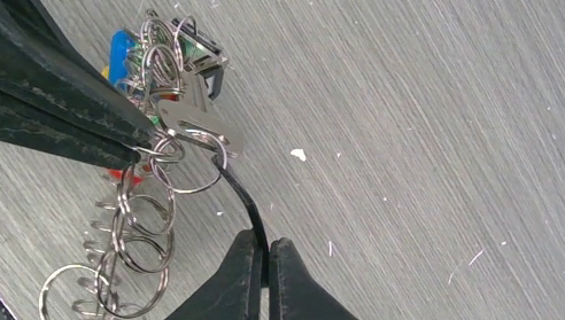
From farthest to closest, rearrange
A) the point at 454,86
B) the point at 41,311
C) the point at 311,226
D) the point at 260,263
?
the point at 454,86, the point at 311,226, the point at 41,311, the point at 260,263

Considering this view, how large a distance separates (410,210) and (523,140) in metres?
0.107

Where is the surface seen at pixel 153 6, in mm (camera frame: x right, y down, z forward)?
(-76, -90, 296)

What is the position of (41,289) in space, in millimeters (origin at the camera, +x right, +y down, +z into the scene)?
(-135, 73, 273)

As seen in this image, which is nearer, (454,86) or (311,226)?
(311,226)

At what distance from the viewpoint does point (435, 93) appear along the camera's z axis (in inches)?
13.82

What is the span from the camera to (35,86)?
9.7 centimetres

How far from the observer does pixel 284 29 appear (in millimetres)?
320

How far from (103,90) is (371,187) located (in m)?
0.245

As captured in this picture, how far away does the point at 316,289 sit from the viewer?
97 millimetres

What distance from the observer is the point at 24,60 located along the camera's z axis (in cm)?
9.3

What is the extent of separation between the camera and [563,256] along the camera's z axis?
14.92 inches

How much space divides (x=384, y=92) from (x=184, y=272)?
17.6 cm

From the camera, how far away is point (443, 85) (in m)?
0.353

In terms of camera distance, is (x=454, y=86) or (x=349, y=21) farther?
(x=454, y=86)

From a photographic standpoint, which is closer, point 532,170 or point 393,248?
point 393,248

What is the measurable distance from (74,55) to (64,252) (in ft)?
0.643

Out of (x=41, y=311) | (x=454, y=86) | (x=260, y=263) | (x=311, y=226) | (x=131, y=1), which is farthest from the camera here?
(x=454, y=86)

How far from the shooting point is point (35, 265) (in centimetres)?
27.3

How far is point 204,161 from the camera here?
0.994ft

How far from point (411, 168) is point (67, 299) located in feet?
0.768

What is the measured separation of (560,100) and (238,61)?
0.825 feet

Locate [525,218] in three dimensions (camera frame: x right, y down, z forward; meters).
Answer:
(0.182, 0.044, 0.370)
